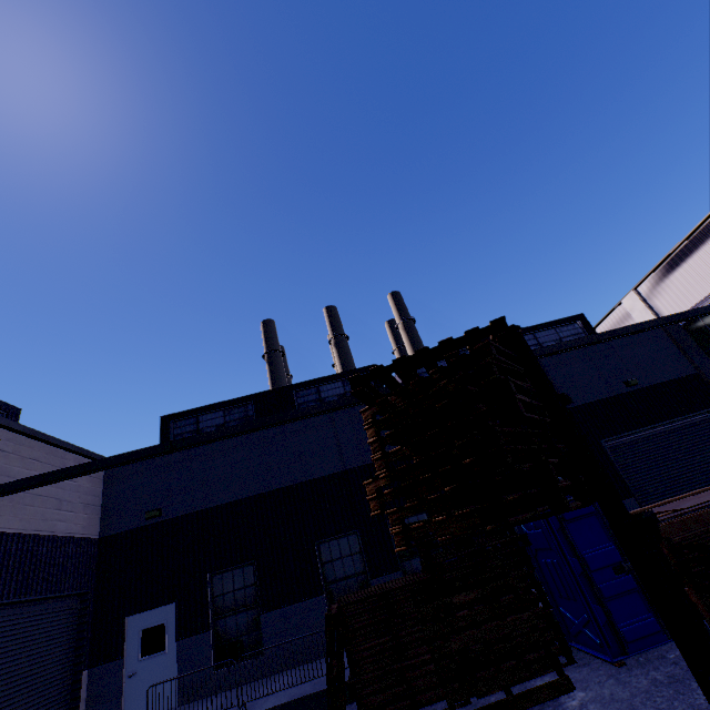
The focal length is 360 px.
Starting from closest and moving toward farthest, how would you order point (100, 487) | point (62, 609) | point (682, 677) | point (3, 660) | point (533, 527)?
point (682, 677), point (533, 527), point (3, 660), point (62, 609), point (100, 487)

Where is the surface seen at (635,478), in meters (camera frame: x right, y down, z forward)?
(10.15, 4.48, 12.86)

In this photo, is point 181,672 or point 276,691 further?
point 181,672

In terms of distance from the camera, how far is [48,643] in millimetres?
9445

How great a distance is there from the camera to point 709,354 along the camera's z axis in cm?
1490

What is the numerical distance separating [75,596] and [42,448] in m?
4.64

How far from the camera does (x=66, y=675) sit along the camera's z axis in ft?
32.0

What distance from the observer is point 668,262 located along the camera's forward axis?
15648 mm

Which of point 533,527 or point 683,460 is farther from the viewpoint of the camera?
point 683,460

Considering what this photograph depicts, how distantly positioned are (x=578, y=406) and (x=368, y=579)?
10.2 metres

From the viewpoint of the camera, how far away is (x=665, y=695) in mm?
4758

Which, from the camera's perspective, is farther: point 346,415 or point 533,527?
point 346,415

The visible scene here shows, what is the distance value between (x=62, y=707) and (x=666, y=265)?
2615cm

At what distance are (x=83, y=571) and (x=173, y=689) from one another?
172 inches

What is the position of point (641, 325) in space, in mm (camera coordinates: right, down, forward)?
(6860, -703, 8492)

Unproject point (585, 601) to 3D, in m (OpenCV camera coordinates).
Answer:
(4.09, 4.39, 6.31)

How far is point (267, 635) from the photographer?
10609 mm

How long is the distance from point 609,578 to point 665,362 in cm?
1244

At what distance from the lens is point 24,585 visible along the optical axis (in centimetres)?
899

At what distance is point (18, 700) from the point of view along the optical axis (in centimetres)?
836

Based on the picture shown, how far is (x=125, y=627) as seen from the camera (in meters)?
10.8

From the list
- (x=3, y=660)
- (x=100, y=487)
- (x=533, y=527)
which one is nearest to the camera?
(x=533, y=527)

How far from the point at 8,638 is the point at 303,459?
8.40 m
